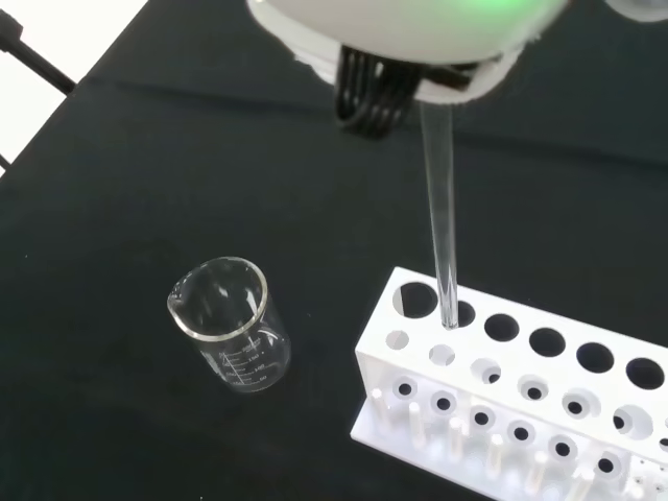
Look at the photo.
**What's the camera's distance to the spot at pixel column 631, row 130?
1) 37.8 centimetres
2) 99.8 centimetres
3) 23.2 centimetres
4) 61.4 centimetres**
4)

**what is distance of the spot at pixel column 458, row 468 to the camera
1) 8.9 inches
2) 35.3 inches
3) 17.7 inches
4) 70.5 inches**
3)

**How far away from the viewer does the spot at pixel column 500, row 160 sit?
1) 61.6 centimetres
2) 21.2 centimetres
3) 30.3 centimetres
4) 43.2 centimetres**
1)

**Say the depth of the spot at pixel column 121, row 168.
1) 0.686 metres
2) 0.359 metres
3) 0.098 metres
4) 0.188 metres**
1)

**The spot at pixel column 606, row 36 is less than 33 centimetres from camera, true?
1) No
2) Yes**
1)

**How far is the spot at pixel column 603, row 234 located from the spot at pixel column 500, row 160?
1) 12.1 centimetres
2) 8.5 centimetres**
1)

